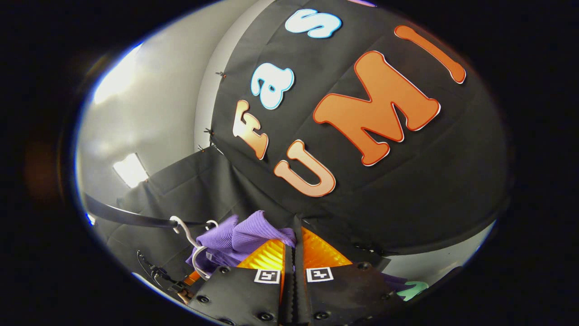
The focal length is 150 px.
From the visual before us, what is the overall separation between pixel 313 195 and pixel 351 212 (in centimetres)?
24.2

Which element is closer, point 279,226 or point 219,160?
point 279,226

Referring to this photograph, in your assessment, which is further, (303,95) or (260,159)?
(260,159)

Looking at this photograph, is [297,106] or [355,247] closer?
[297,106]

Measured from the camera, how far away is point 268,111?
0.688 m

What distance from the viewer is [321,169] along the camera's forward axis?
65.4cm

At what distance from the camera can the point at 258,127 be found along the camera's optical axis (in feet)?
2.545

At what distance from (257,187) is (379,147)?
895mm

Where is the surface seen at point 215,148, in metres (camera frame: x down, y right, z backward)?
(-0.195, -0.702, -1.213)

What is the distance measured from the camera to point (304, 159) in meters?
0.685

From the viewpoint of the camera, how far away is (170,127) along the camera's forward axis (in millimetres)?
1427

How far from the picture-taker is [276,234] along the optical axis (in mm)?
111

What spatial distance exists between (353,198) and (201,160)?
1174 mm

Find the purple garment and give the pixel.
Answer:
(253, 235)

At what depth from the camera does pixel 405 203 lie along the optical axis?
0.476 meters

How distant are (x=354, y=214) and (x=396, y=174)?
1.231 feet

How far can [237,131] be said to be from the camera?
92.5 cm

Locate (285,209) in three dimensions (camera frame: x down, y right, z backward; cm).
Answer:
(34.9, -4.1, -99.7)

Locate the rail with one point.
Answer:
(135, 219)
